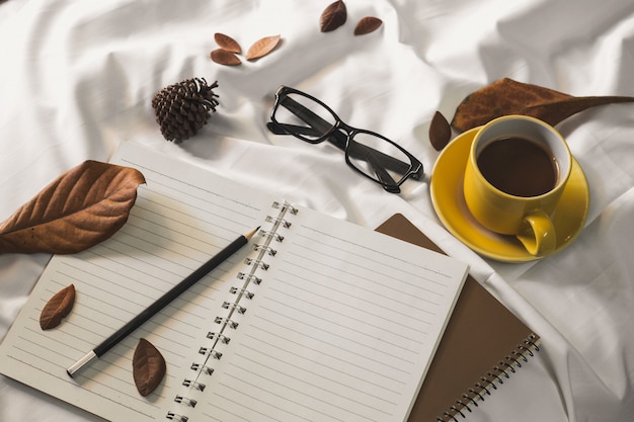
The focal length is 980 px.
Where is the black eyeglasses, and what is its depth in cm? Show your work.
Location: (342, 137)
Endpoints: (275, 102), (417, 179)
Size in the image = sqrt((417 - 275)**2 + (179 - 102)**2) = 162 px
Real size ~ 13.9 cm
Distance from the camera = focal length * real size / size in the image = 980 * 13.9 / 162 = 84.1 cm
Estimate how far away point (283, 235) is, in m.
0.791
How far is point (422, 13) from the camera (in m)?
0.898
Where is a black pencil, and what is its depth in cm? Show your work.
Location: (161, 303)
Endpoints: (68, 373), (258, 228)
Size in the image = sqrt((258 - 68)**2 + (373 - 228)**2) = 239 px
Real size ~ 18.7 cm
Distance from the camera = focal length * real size / size in the image = 980 * 18.7 / 239 = 76.7 cm
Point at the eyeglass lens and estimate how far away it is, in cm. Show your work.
Location: (304, 117)
Endpoints: (279, 106), (332, 128)
Size in the image = sqrt((332 - 279)**2 + (128 - 106)**2) = 57 px
Real size ~ 5.0 cm
Distance from the camera = focal length * real size / size in the image = 980 * 5.0 / 57 = 86.0 cm
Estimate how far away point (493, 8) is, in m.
0.888
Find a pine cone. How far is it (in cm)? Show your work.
Location: (184, 107)
Endpoints: (161, 130), (217, 81)
Size in the image = sqrt((217 - 161)**2 + (130 - 81)**2) = 74 px
Real size ~ 6.2 cm
Distance from the camera = focal length * real size / size in the image = 980 * 6.2 / 74 = 82.1 cm
